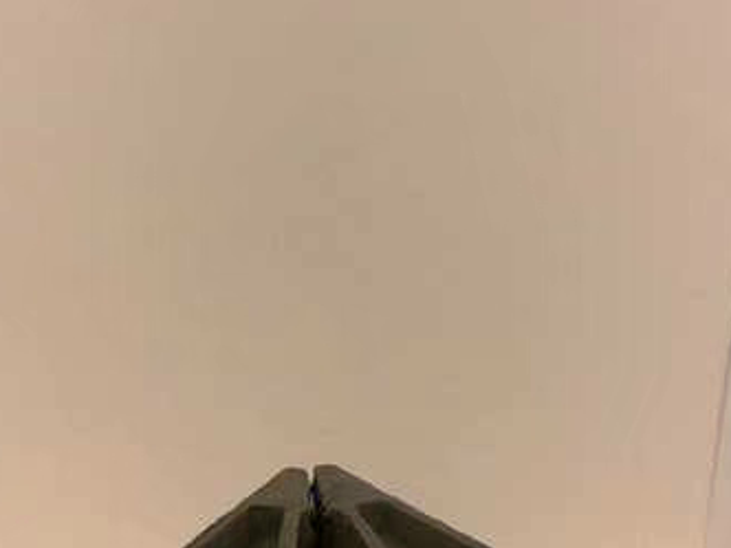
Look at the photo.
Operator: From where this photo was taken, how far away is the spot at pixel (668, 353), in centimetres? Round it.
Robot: approximately 49 centimeters
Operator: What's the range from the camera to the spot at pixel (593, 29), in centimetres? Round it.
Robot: approximately 43 centimeters
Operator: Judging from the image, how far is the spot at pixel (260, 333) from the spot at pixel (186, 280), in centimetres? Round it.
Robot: approximately 5 centimeters
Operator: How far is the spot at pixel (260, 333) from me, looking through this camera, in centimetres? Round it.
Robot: approximately 47 centimeters
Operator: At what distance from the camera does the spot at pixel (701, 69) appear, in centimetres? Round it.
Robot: approximately 44 centimeters
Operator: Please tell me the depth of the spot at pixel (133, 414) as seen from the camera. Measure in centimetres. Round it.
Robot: approximately 48 centimeters
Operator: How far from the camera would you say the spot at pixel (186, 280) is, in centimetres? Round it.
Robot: approximately 46 centimeters
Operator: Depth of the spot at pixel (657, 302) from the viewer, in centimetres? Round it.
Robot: approximately 48 centimeters
